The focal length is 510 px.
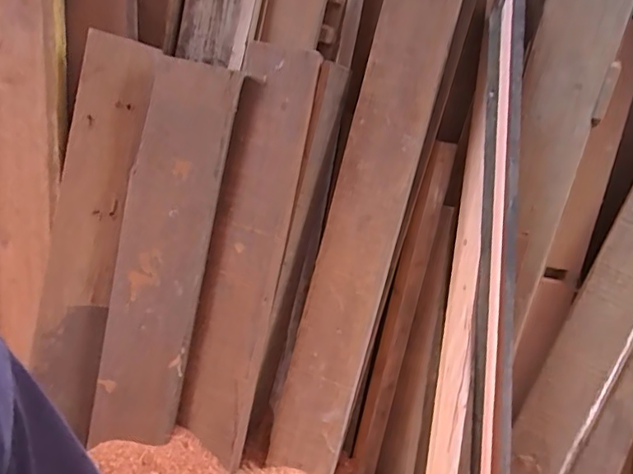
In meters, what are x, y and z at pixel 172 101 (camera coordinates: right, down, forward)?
(-0.216, -0.203, 0.766)

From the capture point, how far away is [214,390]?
32.67 inches

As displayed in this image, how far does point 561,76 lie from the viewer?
742 millimetres

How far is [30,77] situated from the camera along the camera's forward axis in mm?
758

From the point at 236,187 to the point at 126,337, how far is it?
30.2 centimetres

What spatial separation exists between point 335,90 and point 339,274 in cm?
27.7

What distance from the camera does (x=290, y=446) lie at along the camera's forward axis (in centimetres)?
84.3

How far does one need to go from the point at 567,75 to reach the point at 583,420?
0.56 meters

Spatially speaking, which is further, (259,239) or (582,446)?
(582,446)

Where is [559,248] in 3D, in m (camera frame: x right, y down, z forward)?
(0.415, 0.019, 0.864)

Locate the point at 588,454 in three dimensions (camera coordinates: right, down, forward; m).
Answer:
(0.467, 0.374, 0.868)

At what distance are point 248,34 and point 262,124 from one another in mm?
154

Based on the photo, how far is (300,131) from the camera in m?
0.77

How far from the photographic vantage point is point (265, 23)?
2.533 feet

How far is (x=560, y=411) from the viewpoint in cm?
85.7

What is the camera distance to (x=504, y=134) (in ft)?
2.42

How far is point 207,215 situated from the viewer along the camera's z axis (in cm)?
78.6

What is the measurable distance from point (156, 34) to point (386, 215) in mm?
501

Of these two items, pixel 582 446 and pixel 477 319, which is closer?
pixel 477 319

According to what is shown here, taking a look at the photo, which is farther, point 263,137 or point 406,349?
point 406,349

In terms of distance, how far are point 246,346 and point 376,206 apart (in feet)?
0.98
